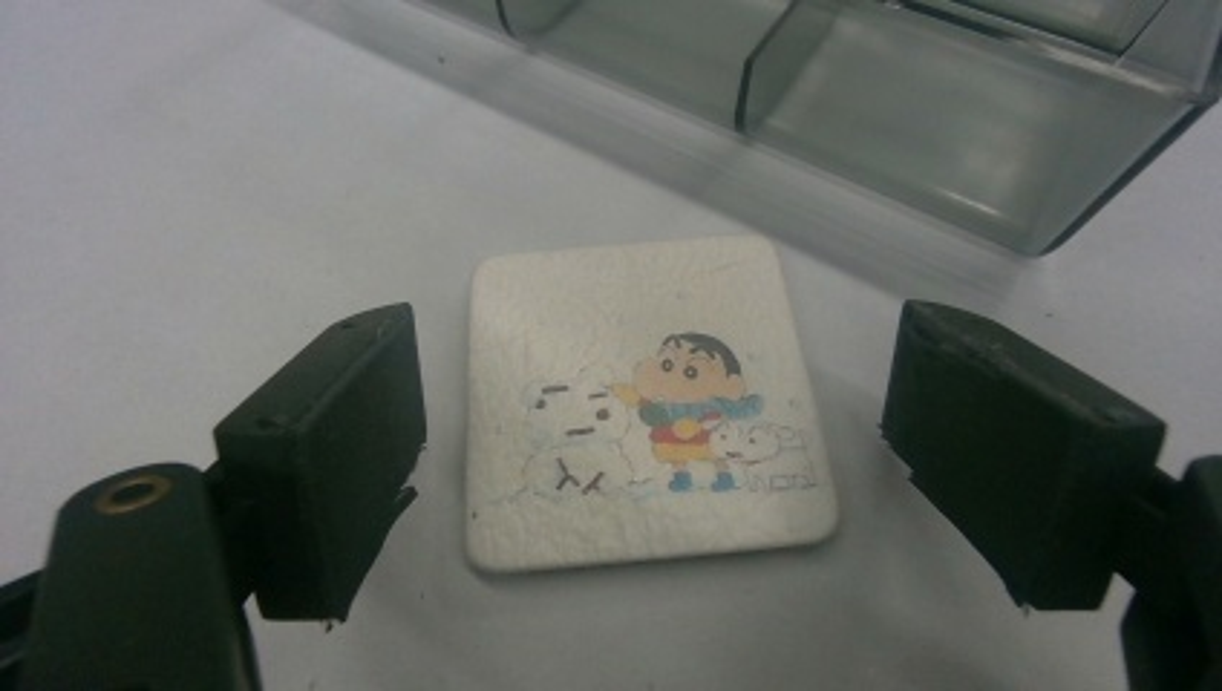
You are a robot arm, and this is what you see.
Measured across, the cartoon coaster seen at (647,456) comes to 6 centimeters.
